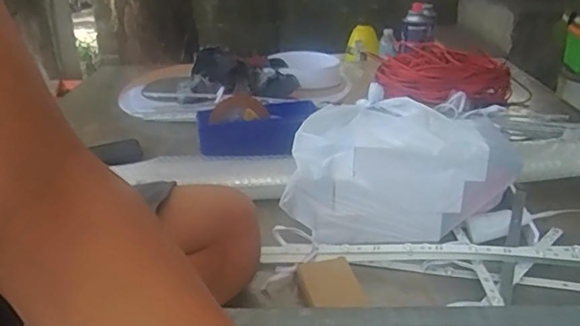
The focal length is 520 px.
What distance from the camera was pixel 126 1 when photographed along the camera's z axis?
80.01 inches

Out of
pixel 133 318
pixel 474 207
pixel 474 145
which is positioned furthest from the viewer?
pixel 474 207

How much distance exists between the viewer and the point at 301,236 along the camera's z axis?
68.6cm

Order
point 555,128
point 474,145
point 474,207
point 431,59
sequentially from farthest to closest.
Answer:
point 431,59, point 555,128, point 474,207, point 474,145

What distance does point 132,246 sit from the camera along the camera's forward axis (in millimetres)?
232

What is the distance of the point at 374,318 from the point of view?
0.894 feet

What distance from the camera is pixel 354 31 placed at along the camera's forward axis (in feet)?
6.11

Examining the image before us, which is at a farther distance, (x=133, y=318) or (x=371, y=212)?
(x=371, y=212)

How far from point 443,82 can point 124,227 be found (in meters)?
0.98

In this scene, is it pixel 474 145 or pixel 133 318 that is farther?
pixel 474 145

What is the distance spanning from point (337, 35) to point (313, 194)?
4.639 feet

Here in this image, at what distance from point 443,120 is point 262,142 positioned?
0.29 metres

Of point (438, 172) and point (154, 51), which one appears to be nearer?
point (438, 172)

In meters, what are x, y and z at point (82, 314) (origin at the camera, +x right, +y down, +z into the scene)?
(-0.084, 0.061, 0.213)

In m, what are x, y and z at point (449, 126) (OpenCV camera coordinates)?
(0.205, -0.046, 0.671)

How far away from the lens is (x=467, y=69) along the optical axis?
1.13 metres

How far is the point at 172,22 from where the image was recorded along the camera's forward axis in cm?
205.8

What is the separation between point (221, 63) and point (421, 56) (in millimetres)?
498

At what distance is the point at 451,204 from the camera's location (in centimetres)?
66.8

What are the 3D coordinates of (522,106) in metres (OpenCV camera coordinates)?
(0.503, -0.122, 1.134)

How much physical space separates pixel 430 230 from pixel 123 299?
0.53 m

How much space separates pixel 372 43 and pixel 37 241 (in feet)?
5.68

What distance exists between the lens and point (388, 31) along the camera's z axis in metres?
1.75
